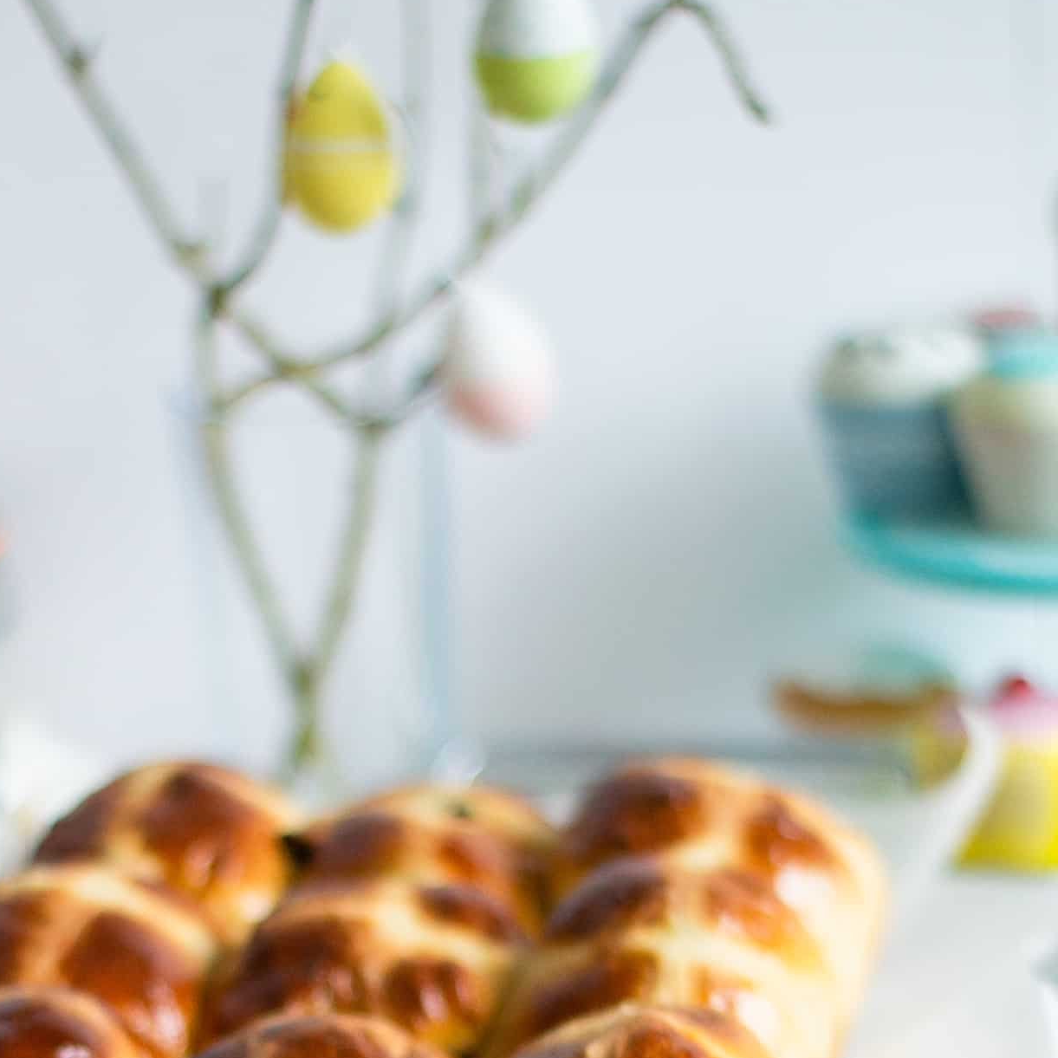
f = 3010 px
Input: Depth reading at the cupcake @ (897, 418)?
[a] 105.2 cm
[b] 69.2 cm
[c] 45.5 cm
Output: a
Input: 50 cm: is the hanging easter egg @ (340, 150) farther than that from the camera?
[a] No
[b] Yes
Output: b
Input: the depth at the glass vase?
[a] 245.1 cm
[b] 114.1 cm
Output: b
